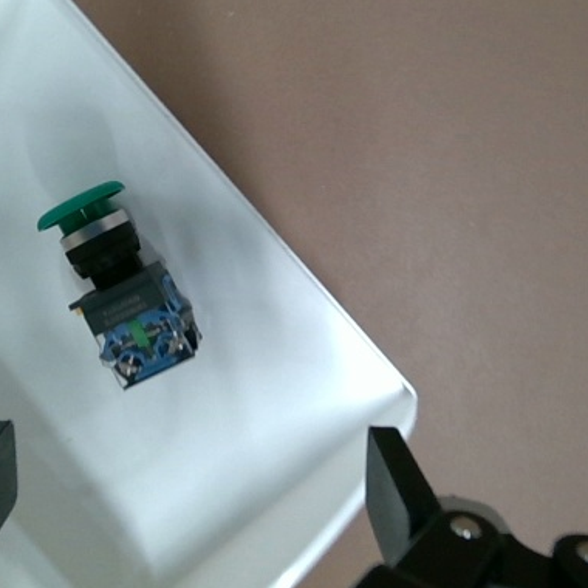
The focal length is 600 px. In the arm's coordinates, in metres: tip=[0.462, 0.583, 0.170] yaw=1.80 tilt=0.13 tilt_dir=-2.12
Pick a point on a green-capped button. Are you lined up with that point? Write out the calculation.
Green-capped button: pixel (116, 290)
Spot straight below the gripper: (229, 355)
Offset right in the picture ≈ -0.042 m
Offset up in the picture ≈ 0.031 m
Picture right, in the arm's axes = (cos(yaw), sin(yaw)) = (cos(1.80), sin(1.80)) = (-0.227, 0.974)
Picture up, in the arm's axes = (-sin(yaw), cos(yaw)) = (-0.974, -0.227)
Move = offset right × picture right + offset up × picture up = -0.042 × (-0.227, 0.974) + 0.031 × (-0.974, -0.227) = (-0.021, -0.048) m
Target = tip + move = (0.462, 0.583) + (-0.021, -0.048) = (0.441, 0.535) m
Distance to move = √((-0.021)² + (-0.048)²) = 0.052 m
Lined up (within 0.02 m)? 0.052 ≥ 0.02, so no
